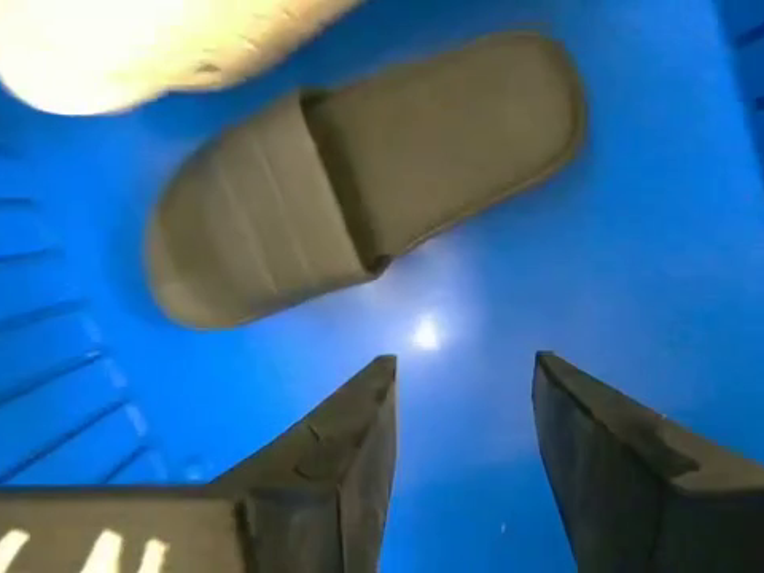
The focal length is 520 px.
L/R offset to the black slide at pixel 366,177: 3.8 centimetres left
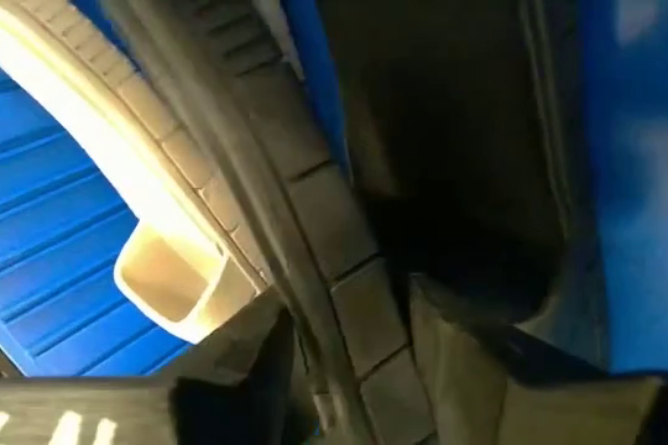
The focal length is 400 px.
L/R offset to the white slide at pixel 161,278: 9.6 centimetres left
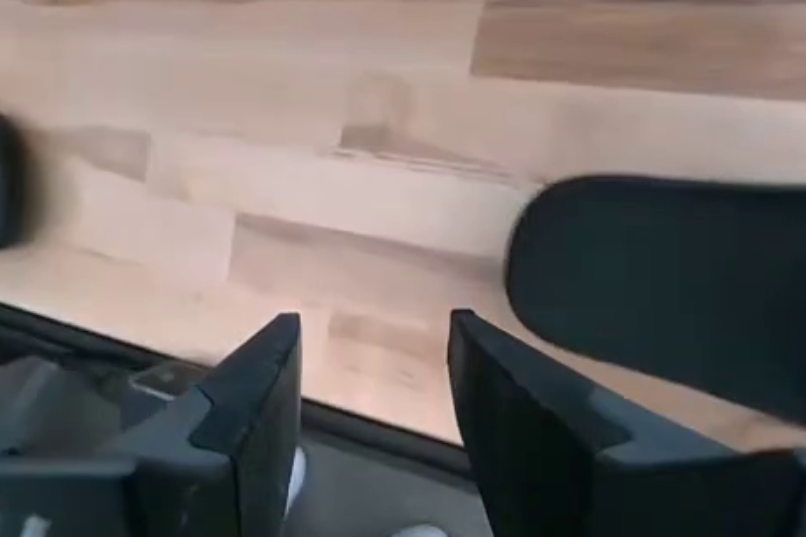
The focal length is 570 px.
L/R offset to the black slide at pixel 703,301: 14.0 centimetres right
